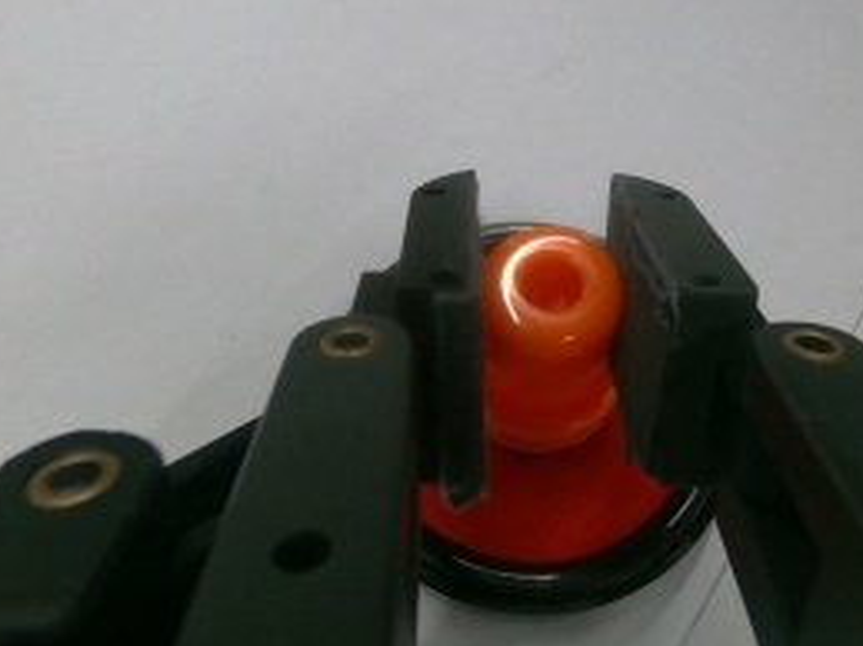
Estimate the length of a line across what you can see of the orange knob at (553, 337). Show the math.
Physical span ≈ 3.2 cm
Edges: (553, 228), (553, 447)
Span in the image = 447 − 228 = 219 px
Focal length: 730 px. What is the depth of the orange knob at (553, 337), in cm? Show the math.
Distance = focal length × physical span / span in the image = 730 × 3.2 / 219 = 10.7 cm
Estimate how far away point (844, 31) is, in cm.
18.4
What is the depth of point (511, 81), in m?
0.170
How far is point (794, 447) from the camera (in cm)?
6.2
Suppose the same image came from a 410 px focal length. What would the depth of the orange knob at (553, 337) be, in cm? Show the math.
Distance = focal length × physical span / span in the image = 410 × 3.2 / 219 = 6.0 cm
